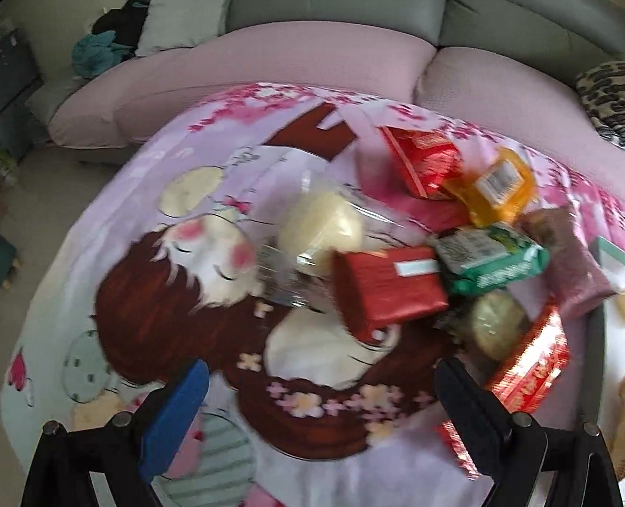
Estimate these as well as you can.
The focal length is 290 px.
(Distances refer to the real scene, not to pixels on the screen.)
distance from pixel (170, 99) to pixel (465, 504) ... 77.1 cm.
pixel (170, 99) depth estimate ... 51.7 cm.
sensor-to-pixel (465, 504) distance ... 10.0 cm.
